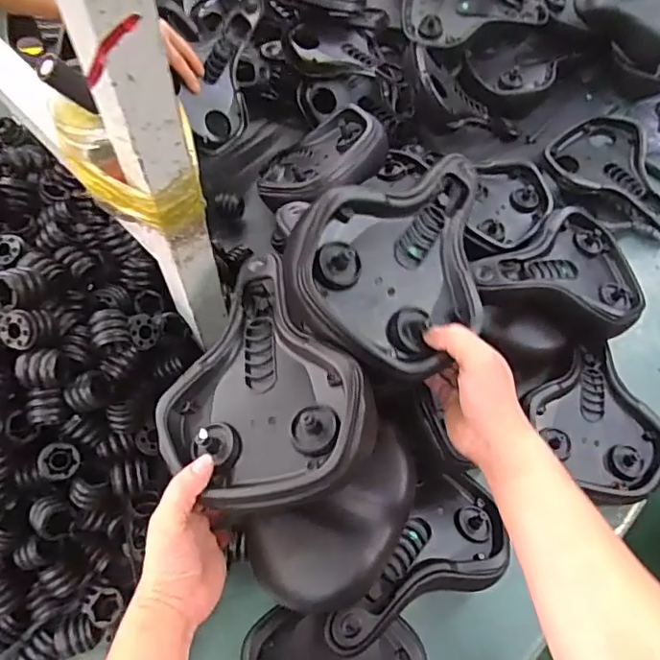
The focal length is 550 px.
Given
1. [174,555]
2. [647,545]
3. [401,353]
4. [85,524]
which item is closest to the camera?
[174,555]

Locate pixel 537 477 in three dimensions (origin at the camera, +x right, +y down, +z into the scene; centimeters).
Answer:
(16.5, 11.7, 44.0)

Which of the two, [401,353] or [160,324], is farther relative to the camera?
[160,324]

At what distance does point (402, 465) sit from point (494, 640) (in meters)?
0.30

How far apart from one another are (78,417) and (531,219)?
70.2 centimetres

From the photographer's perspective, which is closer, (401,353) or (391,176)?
(401,353)

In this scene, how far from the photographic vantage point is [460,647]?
0.65 m

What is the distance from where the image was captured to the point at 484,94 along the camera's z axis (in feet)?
3.24

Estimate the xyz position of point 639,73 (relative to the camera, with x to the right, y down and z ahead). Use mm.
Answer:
(574, -476, 1029)

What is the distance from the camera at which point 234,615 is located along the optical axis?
64.7 cm

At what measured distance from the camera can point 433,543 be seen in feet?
1.99

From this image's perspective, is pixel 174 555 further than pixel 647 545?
No

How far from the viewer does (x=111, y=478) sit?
576 millimetres

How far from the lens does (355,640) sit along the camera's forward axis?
20.76 inches

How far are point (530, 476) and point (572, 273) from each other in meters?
0.40

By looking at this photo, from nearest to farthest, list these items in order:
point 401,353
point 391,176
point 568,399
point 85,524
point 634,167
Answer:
point 401,353 < point 85,524 < point 568,399 < point 391,176 < point 634,167

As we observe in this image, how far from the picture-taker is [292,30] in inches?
37.18

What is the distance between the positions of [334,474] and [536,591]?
17.4 cm

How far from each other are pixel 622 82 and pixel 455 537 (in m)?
0.92

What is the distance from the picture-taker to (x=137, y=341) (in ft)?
1.92

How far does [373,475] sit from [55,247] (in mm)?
414

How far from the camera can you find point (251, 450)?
0.48 m

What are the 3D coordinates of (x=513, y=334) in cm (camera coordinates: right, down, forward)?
(24.7, 0.6, 74.6)
